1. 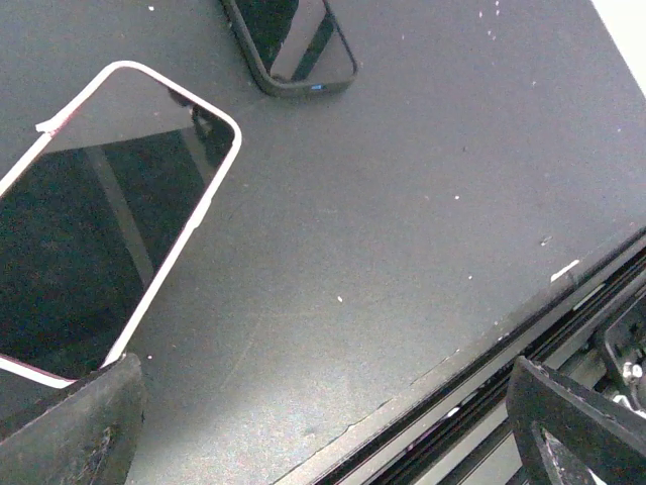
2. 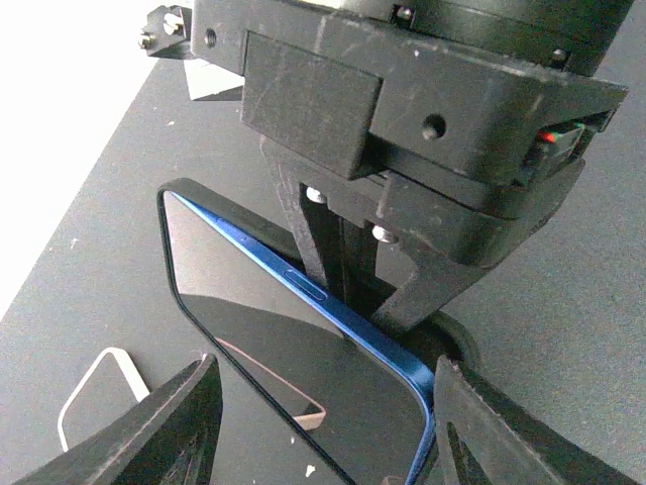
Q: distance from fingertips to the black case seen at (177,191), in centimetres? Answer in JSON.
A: {"value_cm": 9.9}
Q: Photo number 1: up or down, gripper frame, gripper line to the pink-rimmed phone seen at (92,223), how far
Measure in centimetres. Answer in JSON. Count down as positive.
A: {"down_cm": -0.5}
